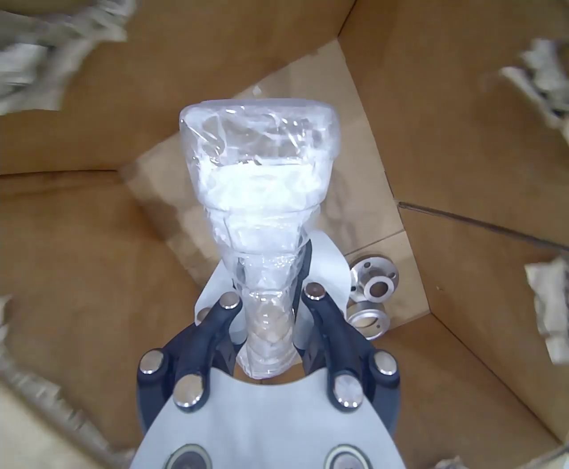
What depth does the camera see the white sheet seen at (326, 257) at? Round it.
As far as I can tell, the white sheet seen at (326, 257) is 10 cm from the camera.
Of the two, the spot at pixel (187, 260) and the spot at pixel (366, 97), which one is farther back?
Of the spot at pixel (187, 260) and the spot at pixel (366, 97), the one farther from the camera is the spot at pixel (187, 260).
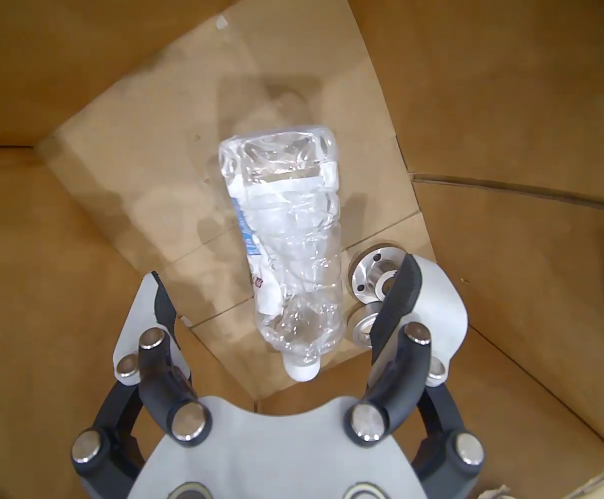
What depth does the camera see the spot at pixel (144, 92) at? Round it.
As far as I can tell, the spot at pixel (144, 92) is 14 cm from the camera.
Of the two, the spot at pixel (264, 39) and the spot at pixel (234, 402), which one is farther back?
Of the spot at pixel (264, 39) and the spot at pixel (234, 402), the one farther from the camera is the spot at pixel (234, 402).
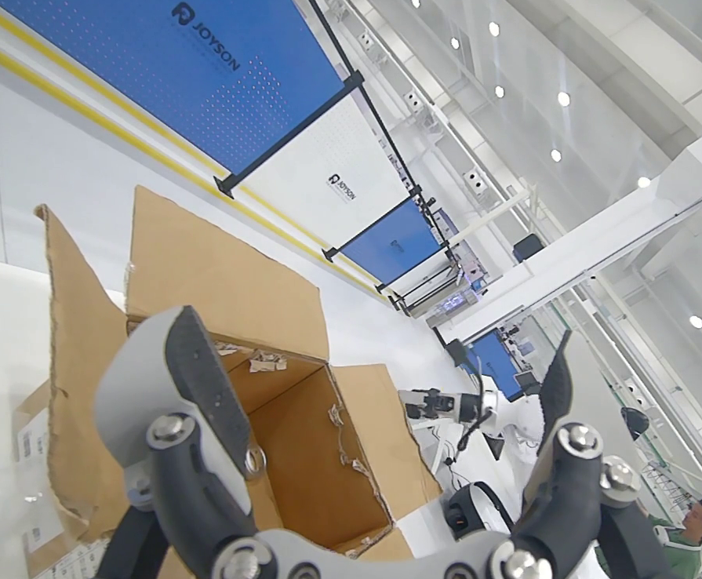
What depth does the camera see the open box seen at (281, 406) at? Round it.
As far as I can tell, the open box seen at (281, 406) is 56 cm from the camera.
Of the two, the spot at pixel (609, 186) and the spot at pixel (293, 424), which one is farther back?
Of the spot at pixel (609, 186) and the spot at pixel (293, 424), the one farther from the camera is the spot at pixel (609, 186).
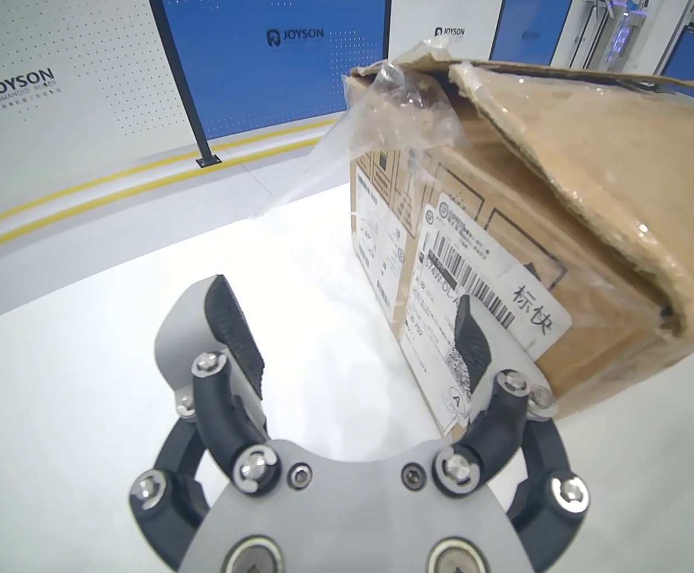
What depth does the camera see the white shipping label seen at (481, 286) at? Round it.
As far as I can tell, the white shipping label seen at (481, 286) is 11 cm from the camera.
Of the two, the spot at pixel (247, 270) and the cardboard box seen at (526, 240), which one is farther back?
Of the spot at pixel (247, 270) and the cardboard box seen at (526, 240), the one farther from the camera is the spot at pixel (247, 270).
